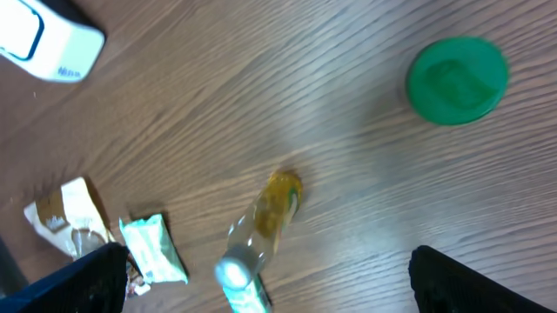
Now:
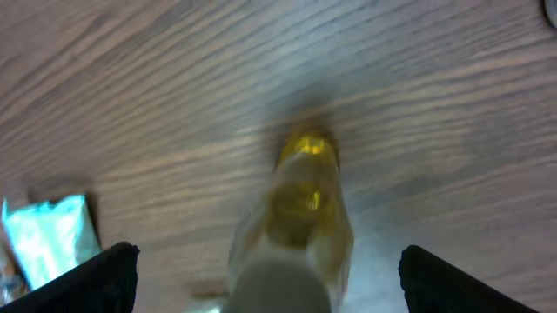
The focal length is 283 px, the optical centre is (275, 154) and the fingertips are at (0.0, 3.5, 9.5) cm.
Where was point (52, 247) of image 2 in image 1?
[148, 244]
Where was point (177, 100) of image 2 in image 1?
[206, 155]
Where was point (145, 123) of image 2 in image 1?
[190, 169]
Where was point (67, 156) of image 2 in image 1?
[149, 190]
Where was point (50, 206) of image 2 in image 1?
[144, 221]
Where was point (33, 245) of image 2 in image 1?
[138, 244]
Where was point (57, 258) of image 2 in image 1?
[151, 251]
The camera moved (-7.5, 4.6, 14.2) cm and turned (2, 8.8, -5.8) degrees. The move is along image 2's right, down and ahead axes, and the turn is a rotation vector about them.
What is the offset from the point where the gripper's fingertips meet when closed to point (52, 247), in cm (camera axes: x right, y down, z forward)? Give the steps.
In image 1: (148, 244)
Lens distortion: small
With the camera's turn undone = (148, 244) rotated by (-2, -8.8, 5.8) degrees = (79, 247)
Disparity in x = 79 - 52 = 27 px
Pixels from centre = 79 - 275 = -196 px
Depth = (focal length * move right - pixels from centre * move ahead) / disparity = (283 * (-7.5) - (-196) * 14.2) / 27 = (-2122.5 - (-2783.2)) / 27 = 660.7 / 27 = 24.5 cm
Right of the camera ≈ -19.6 cm
Down from the camera ≈ 8.1 cm
From the fingertips = (right, down, depth) - fingertips = (-19.6, 8.1, 24.5) - (0.0, 3.5, 9.5) = (-19.6, 4.6, 15.0) cm
Would the fingertips close on that exact spot? no
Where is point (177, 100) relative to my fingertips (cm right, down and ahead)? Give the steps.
In image 1: (206, 155)
Lens distortion: small
With the camera's turn undone = (206, 155) rotated by (-2, -8.8, 5.8) degrees = (158, 156)
Disparity in y = 156 - 100 = 56 px
Pixels from centre = 156 - 154 = 2 px
Depth = (focal length * move down - pixels from centre * move ahead) / disparity = (283 * 4.6 - 2 * 14.2) / 56 = (1301.8 - 28.4) / 56 = 1273.4 / 56 = 22.7 cm
Right of the camera ≈ -8.0 cm
Down from the camera ≈ -4.4 cm
From the fingertips = (right, down, depth) - fingertips = (-8.0, -4.4, 22.7) - (0.0, 3.5, 9.5) = (-8.0, -7.9, 13.2) cm
Would the fingertips close on that exact spot? no
